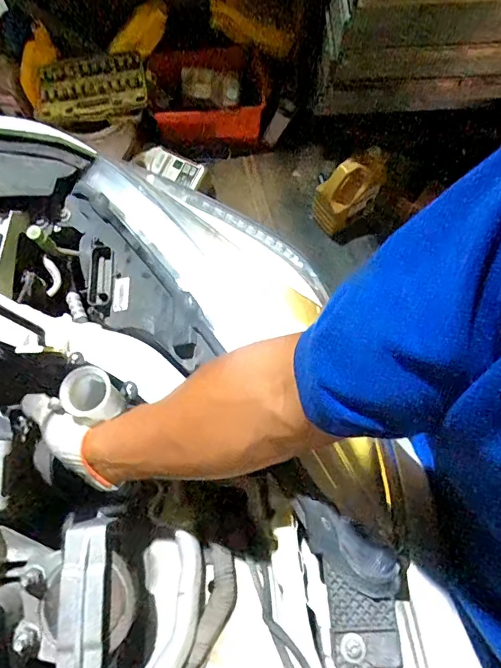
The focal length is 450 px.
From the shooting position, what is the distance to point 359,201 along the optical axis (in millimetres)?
1446

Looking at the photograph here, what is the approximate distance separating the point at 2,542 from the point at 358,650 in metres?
0.377

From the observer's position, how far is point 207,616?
1.541 ft

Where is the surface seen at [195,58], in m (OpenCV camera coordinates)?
(-0.172, -0.856, 1.411)

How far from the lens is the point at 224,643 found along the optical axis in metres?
0.464

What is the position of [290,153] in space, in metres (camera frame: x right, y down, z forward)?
(0.146, -0.654, 1.644)

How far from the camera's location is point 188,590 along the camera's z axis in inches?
18.72

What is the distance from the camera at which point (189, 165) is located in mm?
1476

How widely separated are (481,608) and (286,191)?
1.525 m

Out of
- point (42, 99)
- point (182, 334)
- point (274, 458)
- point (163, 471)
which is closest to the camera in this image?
point (274, 458)

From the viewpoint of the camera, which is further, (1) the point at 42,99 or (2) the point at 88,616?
(1) the point at 42,99

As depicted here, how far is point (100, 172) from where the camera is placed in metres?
0.619

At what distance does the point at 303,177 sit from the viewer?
1.670 metres

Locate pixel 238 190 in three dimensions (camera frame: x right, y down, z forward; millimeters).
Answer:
(-41, -491, 1550)

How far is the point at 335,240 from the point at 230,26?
0.736 meters

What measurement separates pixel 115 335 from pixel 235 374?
0.737 feet

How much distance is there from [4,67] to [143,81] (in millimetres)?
520

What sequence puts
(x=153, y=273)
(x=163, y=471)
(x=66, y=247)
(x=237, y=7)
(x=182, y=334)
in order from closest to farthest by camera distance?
(x=163, y=471) < (x=182, y=334) < (x=153, y=273) < (x=66, y=247) < (x=237, y=7)

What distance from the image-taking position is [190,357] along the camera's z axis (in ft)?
1.555

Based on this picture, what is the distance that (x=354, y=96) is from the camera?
1011 mm

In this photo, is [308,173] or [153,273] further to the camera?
[308,173]

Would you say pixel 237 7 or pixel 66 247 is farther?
pixel 237 7

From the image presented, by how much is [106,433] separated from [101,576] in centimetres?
14.3
